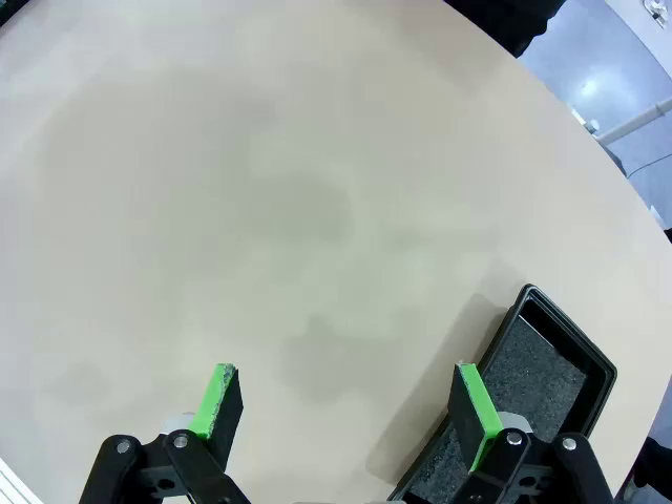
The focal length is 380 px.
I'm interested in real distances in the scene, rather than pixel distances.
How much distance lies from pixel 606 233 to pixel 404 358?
24.3cm

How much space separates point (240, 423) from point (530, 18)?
1.915 feet

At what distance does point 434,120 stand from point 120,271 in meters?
0.265

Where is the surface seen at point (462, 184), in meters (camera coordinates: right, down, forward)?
(0.099, -0.059, 0.282)

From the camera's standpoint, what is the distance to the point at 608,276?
29.9cm

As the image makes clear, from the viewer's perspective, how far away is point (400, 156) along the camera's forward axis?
0.906 ft

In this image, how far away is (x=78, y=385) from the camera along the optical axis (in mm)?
214

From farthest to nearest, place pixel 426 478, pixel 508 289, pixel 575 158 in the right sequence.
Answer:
pixel 575 158 > pixel 508 289 > pixel 426 478

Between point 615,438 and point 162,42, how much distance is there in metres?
0.563

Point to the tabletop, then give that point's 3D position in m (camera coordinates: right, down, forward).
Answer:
[263,159], at (-0.053, -0.071, 0.259)

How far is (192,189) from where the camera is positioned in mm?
247

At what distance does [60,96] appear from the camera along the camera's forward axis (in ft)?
0.778

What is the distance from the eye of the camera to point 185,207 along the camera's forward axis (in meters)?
0.245

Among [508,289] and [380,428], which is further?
[508,289]

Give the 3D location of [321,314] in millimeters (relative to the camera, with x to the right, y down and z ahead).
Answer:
(-10, 37, 251)

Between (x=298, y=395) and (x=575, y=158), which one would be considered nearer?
(x=298, y=395)

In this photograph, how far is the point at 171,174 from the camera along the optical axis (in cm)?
24.6

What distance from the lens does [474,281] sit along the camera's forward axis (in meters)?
0.272
